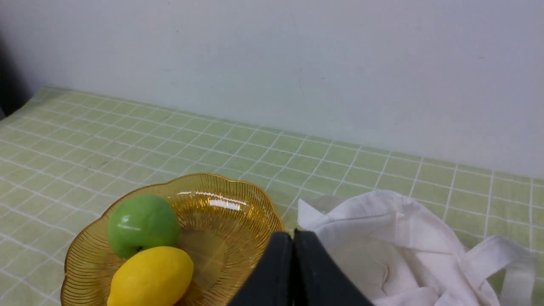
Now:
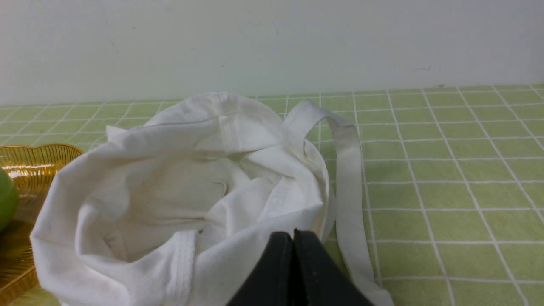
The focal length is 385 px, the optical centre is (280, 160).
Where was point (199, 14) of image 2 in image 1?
[388, 79]
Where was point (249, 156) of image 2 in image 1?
[416, 253]
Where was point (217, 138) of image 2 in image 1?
[391, 231]
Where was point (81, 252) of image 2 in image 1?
out of view
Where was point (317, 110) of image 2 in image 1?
[504, 252]
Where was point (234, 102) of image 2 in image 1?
[415, 208]
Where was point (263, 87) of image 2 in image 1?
[432, 151]
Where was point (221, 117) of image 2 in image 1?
[398, 214]
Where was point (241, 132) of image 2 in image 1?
[414, 231]
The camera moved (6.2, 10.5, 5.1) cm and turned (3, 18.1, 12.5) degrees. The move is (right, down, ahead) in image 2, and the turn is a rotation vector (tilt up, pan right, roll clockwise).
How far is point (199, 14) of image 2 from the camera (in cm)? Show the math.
In image 1: (388, 79)
Lens distortion: small
With the camera's turn undone = (388, 79) rotated by (-3, -18.1, -12.5) degrees = (247, 94)
Shift in y = 94 - 14 = 80 px
Pixels from centre = 94 - 160 = -66 px
Depth = (focal length * move down - pixels from centre * move ahead) / shift = (385 * 10.5 - (-66) * 5.1) / 80 = (4042.5 - (-336.6)) / 80 = 4379.1 / 80 = 54.7 cm
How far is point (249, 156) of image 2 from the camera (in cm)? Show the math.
In image 1: (416, 253)
Lens distortion: small
With the camera's turn undone = (416, 253) rotated by (-3, -18.1, -12.5) degrees = (309, 251)
Shift in y = 251 - 156 = 95 px
Pixels from centre = 251 - 160 = 91 px
Depth = (focal length * move down - pixels from centre * move ahead) / shift = (385 * 10.5 - 91 * 5.1) / 95 = (4042.5 - 464.1) / 95 = 3578.4 / 95 = 37.7 cm
